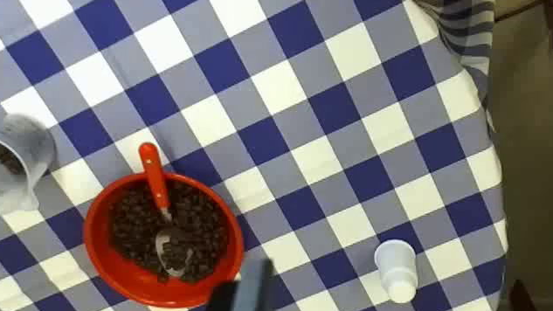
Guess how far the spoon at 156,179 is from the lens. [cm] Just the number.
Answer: 61.0
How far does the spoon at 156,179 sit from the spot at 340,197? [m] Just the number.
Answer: 0.196
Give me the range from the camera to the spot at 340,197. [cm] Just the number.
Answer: 68.4
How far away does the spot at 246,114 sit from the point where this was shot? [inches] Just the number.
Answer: 26.0
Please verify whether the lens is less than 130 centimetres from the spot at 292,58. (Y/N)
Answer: Y
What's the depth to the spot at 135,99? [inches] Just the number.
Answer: 26.1
